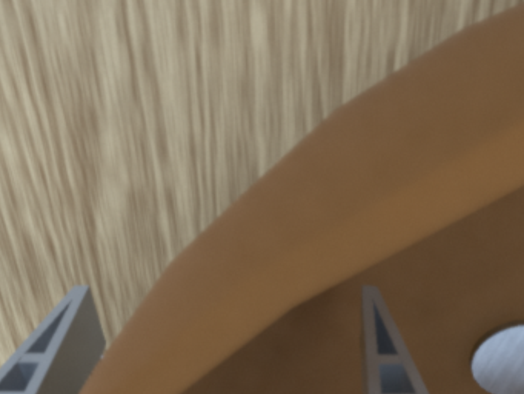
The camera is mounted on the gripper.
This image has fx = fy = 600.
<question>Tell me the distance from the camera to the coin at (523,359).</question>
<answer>13.0 cm</answer>
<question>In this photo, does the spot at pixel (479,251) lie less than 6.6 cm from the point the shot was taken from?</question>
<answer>no</answer>
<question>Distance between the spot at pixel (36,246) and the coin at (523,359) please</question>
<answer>10.9 cm</answer>
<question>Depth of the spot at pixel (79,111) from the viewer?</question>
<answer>11.5 cm</answer>
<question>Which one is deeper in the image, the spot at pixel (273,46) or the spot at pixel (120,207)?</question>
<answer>the spot at pixel (120,207)</answer>
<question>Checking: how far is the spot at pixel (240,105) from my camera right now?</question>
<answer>11.1 cm</answer>
